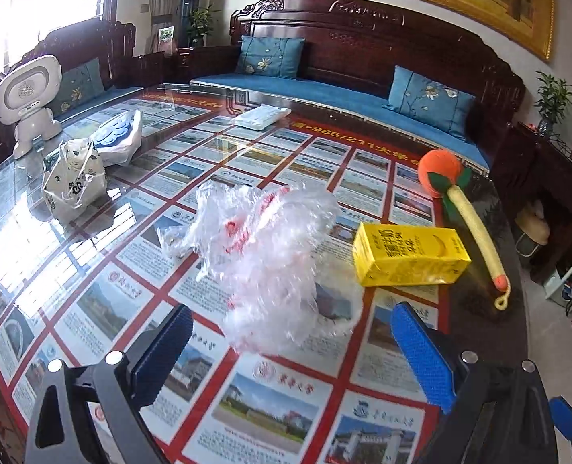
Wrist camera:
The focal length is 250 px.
Weighing pixel (112,73) against pixel (207,438) for camera distance, the nearer is pixel (207,438).
Between pixel (362,34) and pixel (265,328), the one that lies farther from the camera is pixel (362,34).
Pixel (179,78) appears at a camera distance of 129 cm.
The distance between the lens and pixel (258,78) is 135 cm.
From the lens, pixel (382,285) is about 22 cm away.
Measured point to point, pixel (207,438) and pixel (362,34) are 176 cm apart.
